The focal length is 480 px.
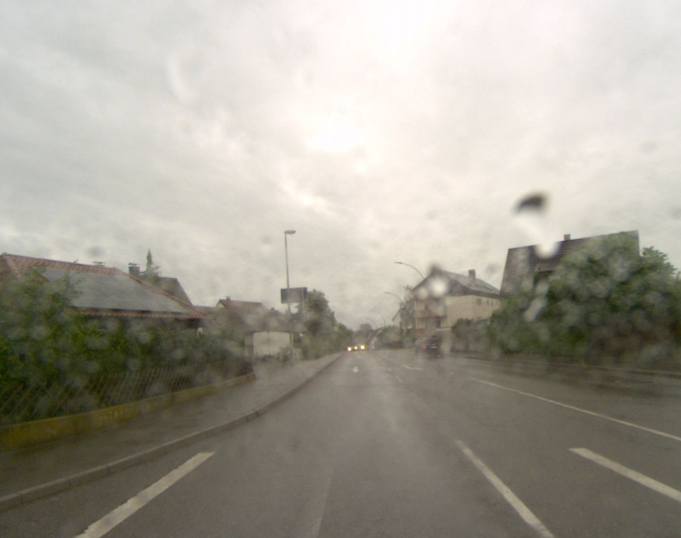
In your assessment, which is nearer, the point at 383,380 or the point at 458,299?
the point at 383,380

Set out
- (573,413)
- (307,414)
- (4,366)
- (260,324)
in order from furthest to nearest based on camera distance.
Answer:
(260,324) → (307,414) → (573,413) → (4,366)

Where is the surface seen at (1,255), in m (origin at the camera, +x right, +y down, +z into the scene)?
(-12.38, -0.36, 18.56)

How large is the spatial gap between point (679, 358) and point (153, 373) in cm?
1927

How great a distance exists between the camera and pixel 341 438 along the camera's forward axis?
756cm

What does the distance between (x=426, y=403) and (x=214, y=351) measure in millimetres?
6640

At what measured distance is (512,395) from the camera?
11965 millimetres

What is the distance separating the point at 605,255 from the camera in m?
20.4

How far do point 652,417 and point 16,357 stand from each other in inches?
427

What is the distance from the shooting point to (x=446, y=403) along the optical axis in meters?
11.0

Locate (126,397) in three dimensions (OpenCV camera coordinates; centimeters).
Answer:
(-405, 248, 911)

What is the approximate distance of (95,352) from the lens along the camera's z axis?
28.8ft

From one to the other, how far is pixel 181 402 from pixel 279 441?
427cm

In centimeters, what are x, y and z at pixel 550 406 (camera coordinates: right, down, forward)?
(458, 298, 981)

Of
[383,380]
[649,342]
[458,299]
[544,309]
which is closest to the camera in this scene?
[383,380]

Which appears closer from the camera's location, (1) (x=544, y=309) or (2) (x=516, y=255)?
(1) (x=544, y=309)

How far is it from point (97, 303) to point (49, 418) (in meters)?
10.9

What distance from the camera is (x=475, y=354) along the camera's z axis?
32.4m

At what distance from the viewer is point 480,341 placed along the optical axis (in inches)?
1354

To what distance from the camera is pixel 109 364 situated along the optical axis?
9.40m

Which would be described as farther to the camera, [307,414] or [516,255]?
[516,255]

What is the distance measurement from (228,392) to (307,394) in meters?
2.35

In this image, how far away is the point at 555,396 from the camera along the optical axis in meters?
11.5
